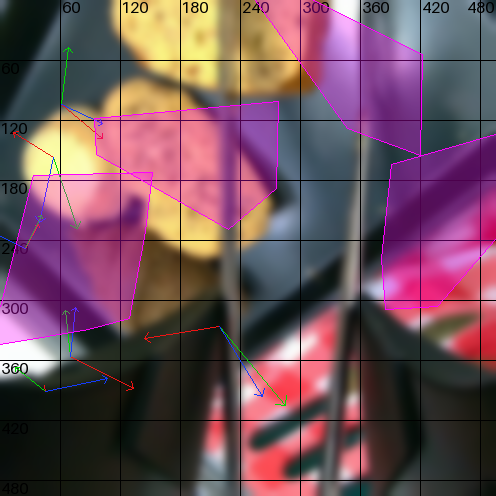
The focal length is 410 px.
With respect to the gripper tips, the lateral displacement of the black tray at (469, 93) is 8 cm to the right.
